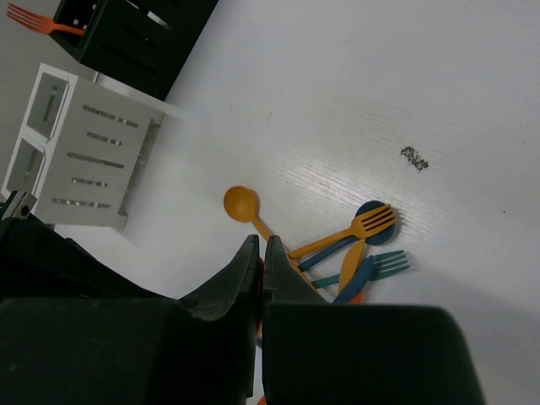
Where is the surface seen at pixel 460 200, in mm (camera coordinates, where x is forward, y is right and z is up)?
(287, 160, 0)

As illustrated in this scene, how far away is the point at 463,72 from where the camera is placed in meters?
0.298

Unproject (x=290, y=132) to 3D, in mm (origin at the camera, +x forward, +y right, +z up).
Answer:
(381, 15, 78)

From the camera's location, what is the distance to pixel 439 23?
31.3 centimetres

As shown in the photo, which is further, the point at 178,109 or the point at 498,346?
the point at 178,109

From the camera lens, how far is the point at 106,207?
47.6 centimetres

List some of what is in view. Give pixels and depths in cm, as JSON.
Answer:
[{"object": "yellow fork", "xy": [359, 228], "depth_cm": 31.8}, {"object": "black container", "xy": [135, 34], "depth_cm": 41.3}, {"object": "white container", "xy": [80, 152], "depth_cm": 41.8}, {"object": "orange fork", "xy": [34, 18], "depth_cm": 41.1}, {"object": "teal fork", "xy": [384, 266], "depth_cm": 31.0}, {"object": "yellow spoon", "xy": [240, 203], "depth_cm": 39.7}]

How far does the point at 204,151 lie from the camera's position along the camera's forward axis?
0.445 metres

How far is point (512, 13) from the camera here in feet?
0.932

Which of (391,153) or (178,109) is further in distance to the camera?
(178,109)

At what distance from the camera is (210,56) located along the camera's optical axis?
0.460 meters

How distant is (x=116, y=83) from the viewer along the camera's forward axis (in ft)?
1.890

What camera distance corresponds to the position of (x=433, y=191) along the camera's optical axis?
299 mm

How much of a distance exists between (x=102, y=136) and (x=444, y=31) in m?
0.414

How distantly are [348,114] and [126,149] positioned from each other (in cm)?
31.2

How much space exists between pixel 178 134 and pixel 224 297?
0.433 metres

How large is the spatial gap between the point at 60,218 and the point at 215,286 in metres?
0.436

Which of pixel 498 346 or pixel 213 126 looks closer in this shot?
pixel 498 346
